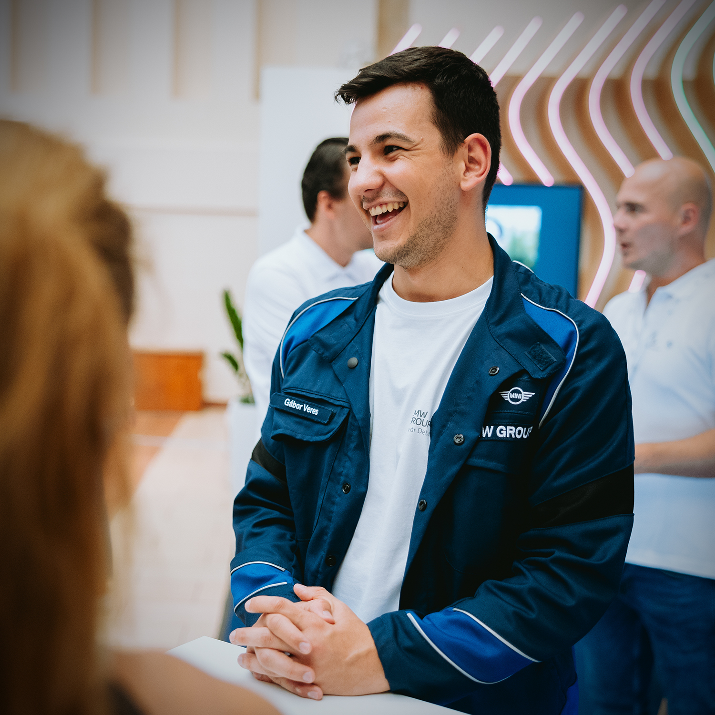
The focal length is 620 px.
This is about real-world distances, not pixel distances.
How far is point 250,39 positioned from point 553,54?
12.9 ft

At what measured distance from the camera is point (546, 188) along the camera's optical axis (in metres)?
3.24

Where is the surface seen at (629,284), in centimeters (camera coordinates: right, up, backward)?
(163, 43, -374)

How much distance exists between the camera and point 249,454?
11.3 ft

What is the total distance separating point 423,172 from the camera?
1292mm

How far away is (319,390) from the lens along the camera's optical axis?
4.25 feet

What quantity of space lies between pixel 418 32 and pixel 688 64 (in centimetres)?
170

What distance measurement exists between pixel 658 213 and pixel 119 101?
23.0 feet

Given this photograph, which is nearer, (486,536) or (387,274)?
(486,536)

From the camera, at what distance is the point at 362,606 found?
3.91 ft

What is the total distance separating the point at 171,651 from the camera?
96cm

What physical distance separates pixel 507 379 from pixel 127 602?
78 cm

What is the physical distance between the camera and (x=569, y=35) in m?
4.50

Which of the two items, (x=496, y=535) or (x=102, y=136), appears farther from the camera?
(x=102, y=136)

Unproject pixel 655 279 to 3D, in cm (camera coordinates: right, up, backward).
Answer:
(102, 27, -214)

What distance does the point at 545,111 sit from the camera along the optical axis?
163 inches

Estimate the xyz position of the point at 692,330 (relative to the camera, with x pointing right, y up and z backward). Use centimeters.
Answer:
(102, 8, -191)

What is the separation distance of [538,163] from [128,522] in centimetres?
406

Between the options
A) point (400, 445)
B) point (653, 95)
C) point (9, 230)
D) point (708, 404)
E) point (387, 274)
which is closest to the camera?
point (9, 230)

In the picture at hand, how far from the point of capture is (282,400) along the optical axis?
133cm

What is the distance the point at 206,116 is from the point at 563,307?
7269 mm

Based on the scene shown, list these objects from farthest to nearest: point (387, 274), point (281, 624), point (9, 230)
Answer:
point (387, 274)
point (281, 624)
point (9, 230)
